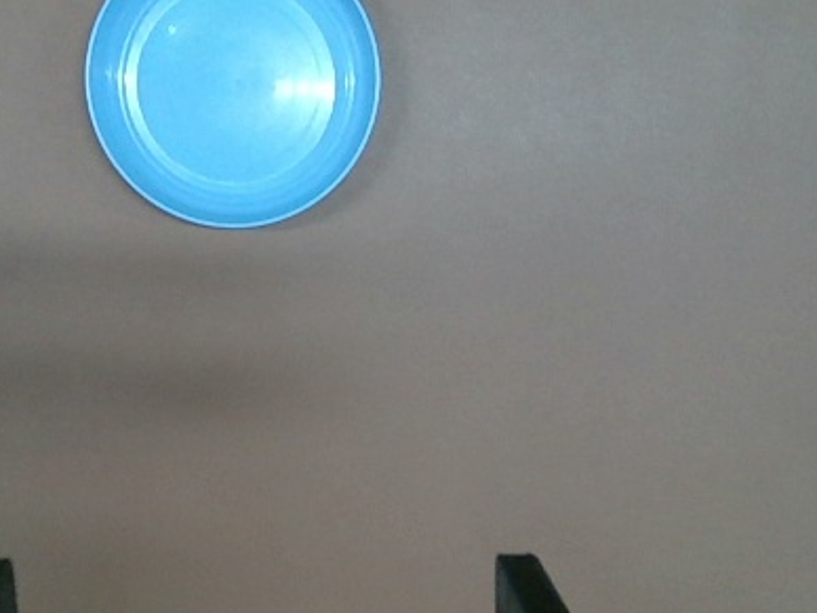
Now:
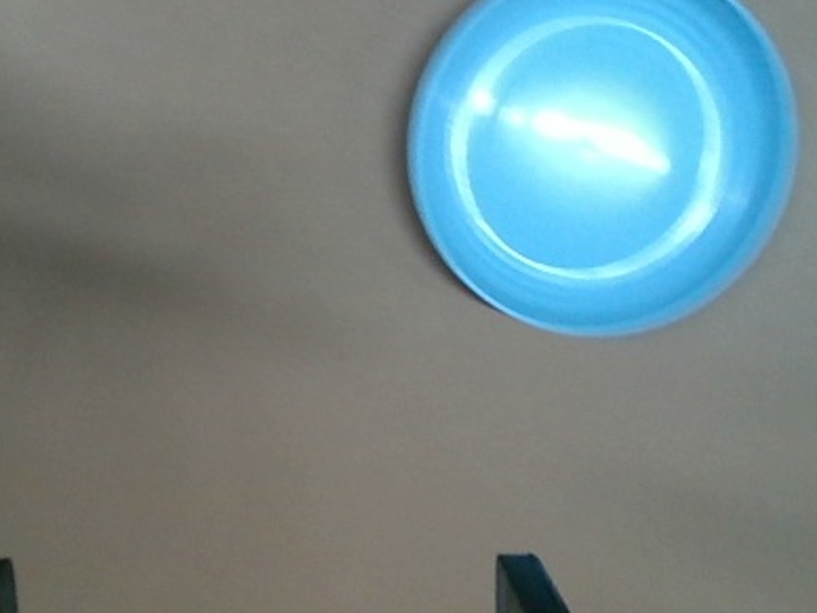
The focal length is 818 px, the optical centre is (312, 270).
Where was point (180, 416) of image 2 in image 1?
out of view
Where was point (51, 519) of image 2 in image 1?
out of view
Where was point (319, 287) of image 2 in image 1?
[69, 247]
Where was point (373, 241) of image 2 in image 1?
[99, 199]
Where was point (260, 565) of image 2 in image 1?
[93, 484]
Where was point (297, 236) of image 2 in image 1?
[41, 212]
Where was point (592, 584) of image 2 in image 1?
[357, 429]
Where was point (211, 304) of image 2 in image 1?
out of view
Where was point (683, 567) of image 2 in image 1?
[424, 395]
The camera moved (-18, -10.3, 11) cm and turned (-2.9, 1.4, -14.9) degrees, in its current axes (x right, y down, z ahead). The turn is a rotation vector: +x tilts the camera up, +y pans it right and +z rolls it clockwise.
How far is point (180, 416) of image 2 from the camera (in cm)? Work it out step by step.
Same point in image 1: out of view, so can't triangulate
Estimated depth ≈ 49.0 cm
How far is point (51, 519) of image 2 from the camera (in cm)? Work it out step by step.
Same point in image 1: out of view, so can't triangulate
Estimated depth ≈ 50.6 cm
